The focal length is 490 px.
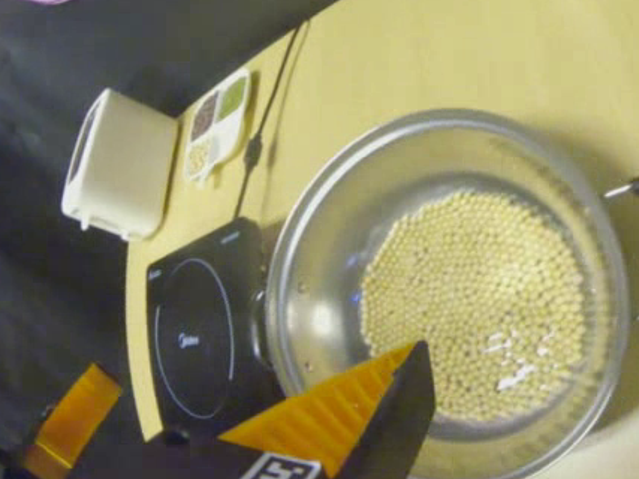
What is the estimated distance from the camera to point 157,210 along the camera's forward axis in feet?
2.527

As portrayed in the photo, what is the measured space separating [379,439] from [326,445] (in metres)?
0.014

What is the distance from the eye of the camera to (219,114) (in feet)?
2.272

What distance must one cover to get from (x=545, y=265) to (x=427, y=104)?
21.0cm

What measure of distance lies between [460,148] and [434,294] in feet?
0.415

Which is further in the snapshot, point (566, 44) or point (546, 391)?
point (566, 44)

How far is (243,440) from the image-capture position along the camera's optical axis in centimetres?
10.9

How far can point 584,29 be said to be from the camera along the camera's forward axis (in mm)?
305

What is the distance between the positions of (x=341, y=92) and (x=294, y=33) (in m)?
0.203

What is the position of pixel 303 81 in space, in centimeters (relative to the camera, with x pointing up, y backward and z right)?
(21.7, -58.1, -3.1)

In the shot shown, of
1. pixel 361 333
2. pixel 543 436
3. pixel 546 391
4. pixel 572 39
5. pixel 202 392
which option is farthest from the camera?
pixel 202 392

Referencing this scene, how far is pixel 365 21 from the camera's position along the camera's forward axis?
1.725ft

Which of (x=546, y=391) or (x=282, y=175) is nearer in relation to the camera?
(x=546, y=391)

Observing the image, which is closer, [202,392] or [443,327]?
[443,327]

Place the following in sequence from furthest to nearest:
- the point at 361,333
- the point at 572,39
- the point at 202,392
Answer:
the point at 202,392 → the point at 361,333 → the point at 572,39

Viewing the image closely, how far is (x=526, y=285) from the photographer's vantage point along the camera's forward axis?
29.9cm

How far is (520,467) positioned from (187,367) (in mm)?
405

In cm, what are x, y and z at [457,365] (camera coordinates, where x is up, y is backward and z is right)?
(-10.5, -33.0, 9.1)

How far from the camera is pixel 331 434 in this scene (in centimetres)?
11.0

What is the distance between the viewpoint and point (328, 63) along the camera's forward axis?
552mm

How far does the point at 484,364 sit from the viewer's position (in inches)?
12.33

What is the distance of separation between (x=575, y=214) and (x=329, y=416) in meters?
0.204

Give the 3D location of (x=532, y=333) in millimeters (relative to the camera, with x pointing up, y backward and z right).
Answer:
(-74, -289, 133)
